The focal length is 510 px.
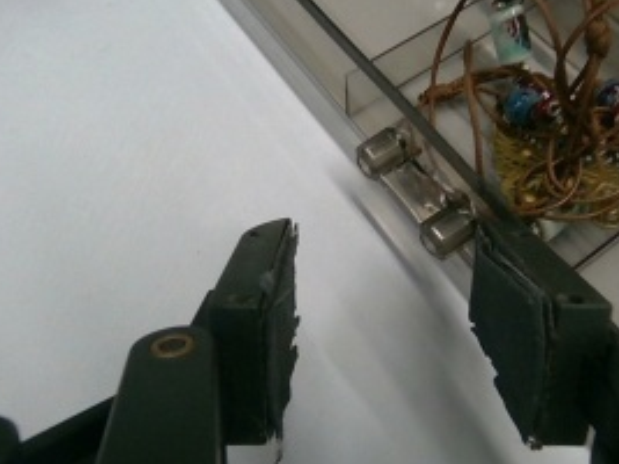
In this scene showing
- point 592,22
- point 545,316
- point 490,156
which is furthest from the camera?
point 490,156

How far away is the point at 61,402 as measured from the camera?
0.122m

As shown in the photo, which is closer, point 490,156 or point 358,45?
point 490,156

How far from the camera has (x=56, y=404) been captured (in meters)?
0.122

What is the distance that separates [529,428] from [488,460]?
41mm

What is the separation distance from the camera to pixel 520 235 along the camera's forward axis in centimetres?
8.6

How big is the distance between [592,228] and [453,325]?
0.154ft

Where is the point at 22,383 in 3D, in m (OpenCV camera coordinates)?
(-0.069, 0.036, 0.125)

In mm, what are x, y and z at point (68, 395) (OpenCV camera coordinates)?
(-57, 39, 123)

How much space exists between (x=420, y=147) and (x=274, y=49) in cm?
6.8

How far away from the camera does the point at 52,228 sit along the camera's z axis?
0.465ft

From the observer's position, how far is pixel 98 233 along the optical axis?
14.0 cm

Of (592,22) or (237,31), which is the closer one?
(592,22)

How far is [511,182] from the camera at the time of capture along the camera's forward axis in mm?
125

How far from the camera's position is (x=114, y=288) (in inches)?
5.23

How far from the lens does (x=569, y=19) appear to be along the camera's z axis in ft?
0.518
